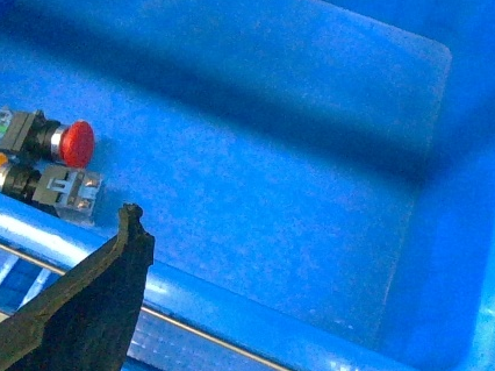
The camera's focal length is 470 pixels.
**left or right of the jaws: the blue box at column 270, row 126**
For the blue box at column 270, row 126, it's left.

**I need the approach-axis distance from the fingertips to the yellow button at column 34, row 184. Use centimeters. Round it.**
Close to 17 centimetres.

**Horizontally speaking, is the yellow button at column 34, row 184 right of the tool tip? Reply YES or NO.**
NO.

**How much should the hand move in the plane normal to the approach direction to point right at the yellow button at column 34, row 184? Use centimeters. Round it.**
Go 19 centimetres left and 11 centimetres down.

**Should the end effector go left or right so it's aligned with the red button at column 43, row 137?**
Pretty sure it's left.

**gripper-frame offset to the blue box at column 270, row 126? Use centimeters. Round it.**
The fingertips will meet the blue box at column 270, row 126 after a gripper-frame move of 4 centimetres left, 12 centimetres down and 27 centimetres forward.

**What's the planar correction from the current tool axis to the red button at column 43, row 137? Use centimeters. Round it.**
Move the gripper 20 centimetres left and 10 centimetres down.

